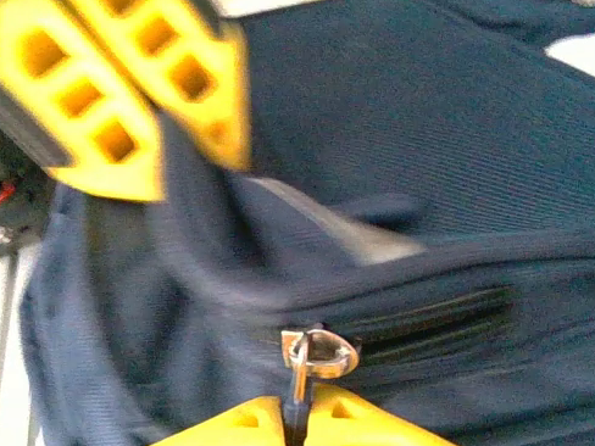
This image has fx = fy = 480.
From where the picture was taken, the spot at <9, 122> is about 10 centimetres away.
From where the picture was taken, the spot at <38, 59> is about 10 centimetres away.
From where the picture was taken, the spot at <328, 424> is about 8 centimetres away.
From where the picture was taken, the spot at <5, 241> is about 37 centimetres away.
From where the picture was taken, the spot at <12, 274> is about 35 centimetres away.
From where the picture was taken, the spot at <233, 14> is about 48 centimetres away.
